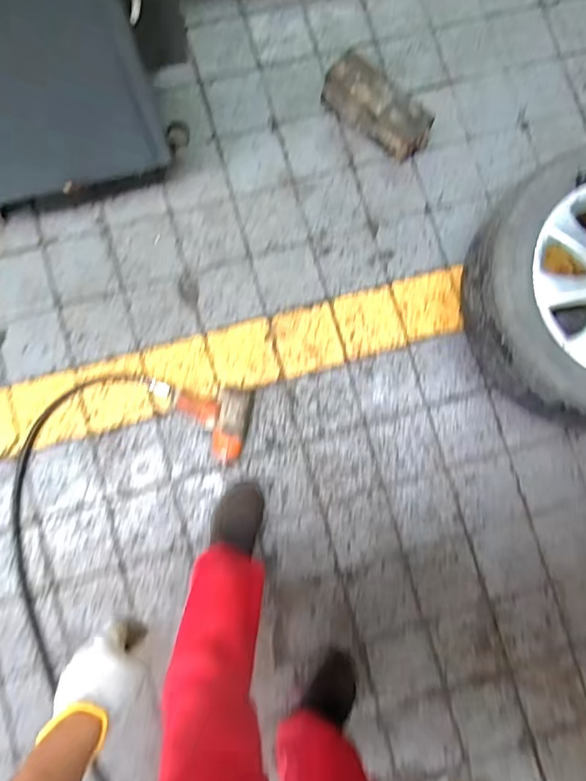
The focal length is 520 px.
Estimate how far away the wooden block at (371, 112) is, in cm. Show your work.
Edges: (329, 68), (424, 147)
Physical span ≈ 29.5 cm
Apparent span = sqrt((424 - 329)^2 + (147 - 68)^2) = 124 px
Depth = focal length * physical span / apparent span = 520 * 29.5 / 124 = 123.7 cm
